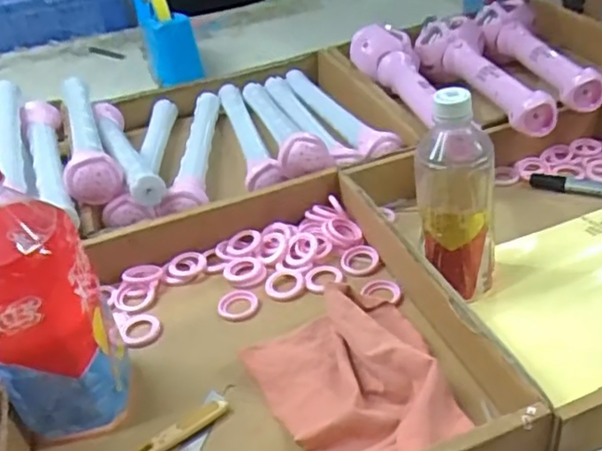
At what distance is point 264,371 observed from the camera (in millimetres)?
518

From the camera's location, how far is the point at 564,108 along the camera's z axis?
2.459 ft

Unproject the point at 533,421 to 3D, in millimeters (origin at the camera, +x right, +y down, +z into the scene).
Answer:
(149, 126, 396)

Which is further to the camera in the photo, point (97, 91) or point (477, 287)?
point (97, 91)

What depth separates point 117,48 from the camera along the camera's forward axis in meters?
1.174

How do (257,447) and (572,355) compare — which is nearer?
(257,447)

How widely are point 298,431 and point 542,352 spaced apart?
8.93 inches

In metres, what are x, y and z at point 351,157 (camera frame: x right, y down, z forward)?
(0.056, -0.074, 0.711)

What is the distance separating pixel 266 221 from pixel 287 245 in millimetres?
44

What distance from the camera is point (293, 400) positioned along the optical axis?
0.485 meters

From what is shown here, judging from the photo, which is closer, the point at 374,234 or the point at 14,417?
the point at 14,417

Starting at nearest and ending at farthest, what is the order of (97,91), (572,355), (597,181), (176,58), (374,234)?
(572,355) < (374,234) < (597,181) < (176,58) < (97,91)

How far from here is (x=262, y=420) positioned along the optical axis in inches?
19.28

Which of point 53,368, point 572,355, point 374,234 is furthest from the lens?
point 374,234

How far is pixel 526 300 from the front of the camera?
548 millimetres

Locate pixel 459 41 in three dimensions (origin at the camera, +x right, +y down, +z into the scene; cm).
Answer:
(21.9, -25.4, 89.4)

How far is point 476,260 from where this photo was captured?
0.538 metres

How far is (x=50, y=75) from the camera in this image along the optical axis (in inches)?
44.75

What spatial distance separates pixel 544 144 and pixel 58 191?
0.532 m

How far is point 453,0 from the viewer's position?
1315mm

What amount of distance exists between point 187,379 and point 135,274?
0.481 feet

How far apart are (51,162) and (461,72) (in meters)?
0.513

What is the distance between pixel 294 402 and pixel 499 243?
281mm
